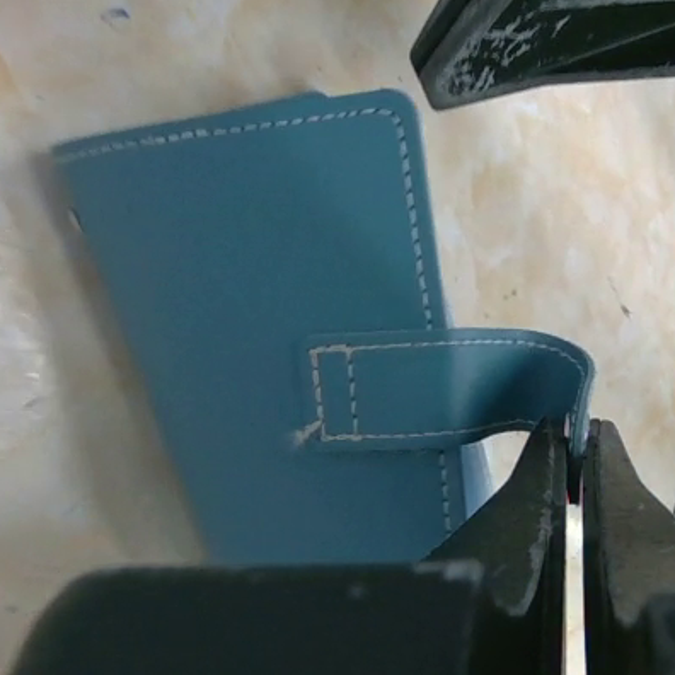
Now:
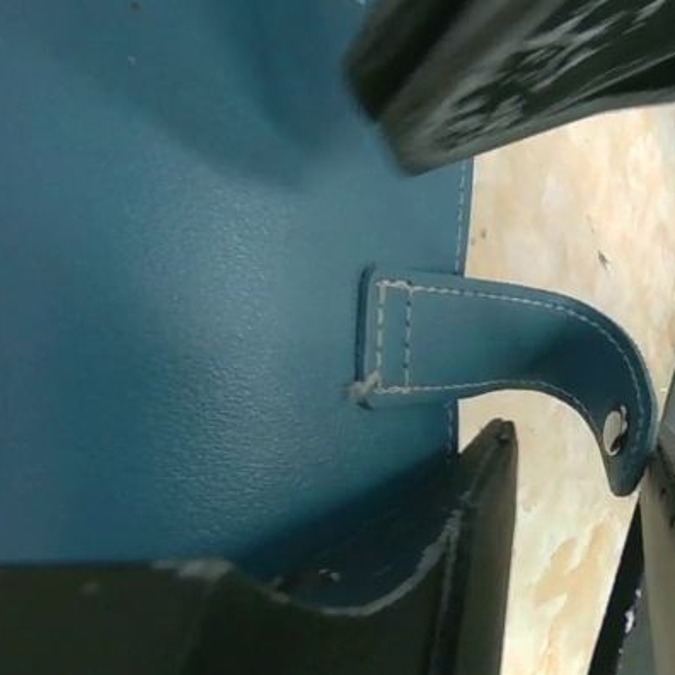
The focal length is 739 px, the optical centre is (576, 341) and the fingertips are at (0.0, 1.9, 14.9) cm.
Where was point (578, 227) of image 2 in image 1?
[600, 286]
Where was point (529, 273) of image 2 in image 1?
[551, 323]
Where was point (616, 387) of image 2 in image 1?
[563, 398]
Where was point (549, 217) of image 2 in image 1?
[572, 279]
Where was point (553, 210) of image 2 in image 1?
[575, 274]
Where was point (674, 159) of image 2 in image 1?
out of view
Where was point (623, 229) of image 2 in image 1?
[645, 286]
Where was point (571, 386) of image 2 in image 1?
[531, 411]
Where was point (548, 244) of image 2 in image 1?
[572, 300]
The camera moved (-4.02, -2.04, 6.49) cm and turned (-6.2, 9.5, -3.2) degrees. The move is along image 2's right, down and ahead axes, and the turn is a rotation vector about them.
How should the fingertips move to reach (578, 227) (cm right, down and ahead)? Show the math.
Same point in image 1: (600, 286)
Lens distortion: small
With the camera's turn undone = (600, 286) rotated by (6.2, -9.5, 3.2) degrees = (482, 202)
Disparity in x = 482 − 578 = -96 px
Pixels from centre = 482 − 576 = -94 px
Depth = (focal length × move right − pixels from centre × move ahead) / disparity = (739 × (-4.02) − (-94) × 6.49) / (-96) = (-2970.78 − (-610.06)) / (-96) = -2360.72 / (-96) = 24.6 cm
Right of the camera = (x − centre x) × depth / focal length = (578 − 576) × 24.6 / 739 = 0.1 cm
Down from the camera = (y − centre y) × depth / focal length = (227 − 341) × 24.6 / 739 = -3.8 cm
From the fingertips = (right, down, depth) − fingertips = (0.1, -3.8, 24.6) − (0.0, 1.9, 14.9) = (0.1, -5.7, 9.7) cm
Between the fingers? no
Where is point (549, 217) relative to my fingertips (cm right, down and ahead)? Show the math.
Same point in image 1: (572, 279)
Lens distortion: small
With the camera's turn undone = (572, 279) rotated by (6.2, -9.5, 3.2) degrees = (453, 192)
Disparity in x = 453 − 549 = -96 px
Pixels from centre = 453 − 576 = -123 px
Depth = (focal length × move right − pixels from centre × move ahead) / disparity = (739 × (-4.02) − (-123) × 6.49) / (-96) = (-2970.78 − (-798.27)) / (-96) = -2172.51 / (-96) = 22.6 cm
Right of the camera = (x − centre x) × depth / focal length = (549 − 576) × 22.6 / 739 = -0.8 cm
Down from the camera = (y − centre y) × depth / focal length = (217 − 341) × 22.6 / 739 = -3.8 cm
From the fingertips = (right, down, depth) − fingertips = (-0.8, -3.8, 22.6) − (0.0, 1.9, 14.9) = (-0.8, -5.7, 7.7) cm
Between the fingers? no
